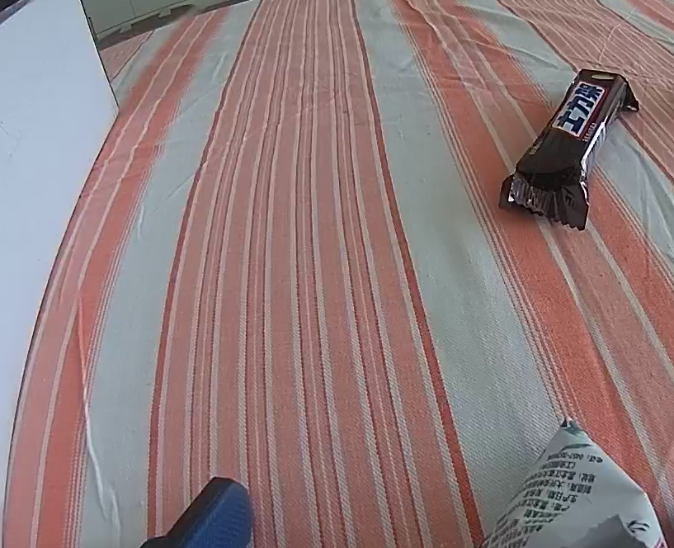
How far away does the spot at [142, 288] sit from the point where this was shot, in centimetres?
around 17.7 cm
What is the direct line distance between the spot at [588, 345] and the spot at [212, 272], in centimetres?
around 12.3 cm
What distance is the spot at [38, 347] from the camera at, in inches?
around 6.7 in
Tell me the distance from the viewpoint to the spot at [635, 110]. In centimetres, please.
around 20.3 cm
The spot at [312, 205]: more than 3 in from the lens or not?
yes
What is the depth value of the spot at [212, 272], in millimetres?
around 174 mm
